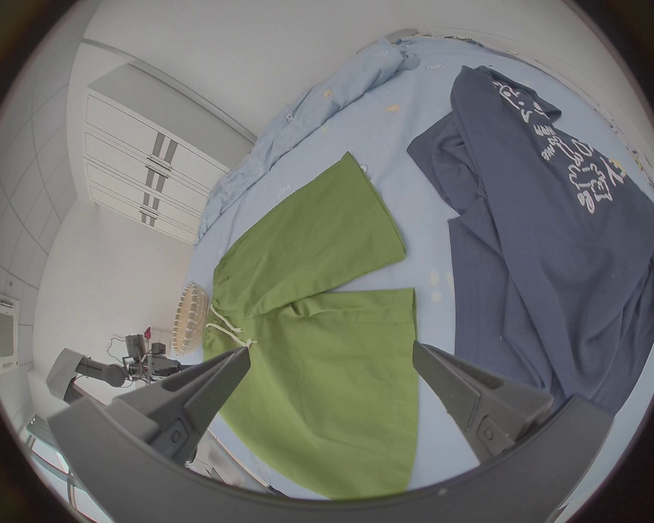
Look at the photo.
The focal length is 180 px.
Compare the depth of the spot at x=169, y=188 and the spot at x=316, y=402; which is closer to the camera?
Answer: the spot at x=316, y=402
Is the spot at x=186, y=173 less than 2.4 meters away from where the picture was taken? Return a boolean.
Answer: true
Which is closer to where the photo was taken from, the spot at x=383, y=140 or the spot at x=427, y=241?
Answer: the spot at x=427, y=241
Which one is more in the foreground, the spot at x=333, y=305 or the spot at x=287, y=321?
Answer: the spot at x=333, y=305
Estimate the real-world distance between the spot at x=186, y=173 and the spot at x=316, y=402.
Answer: approx. 1.734 meters
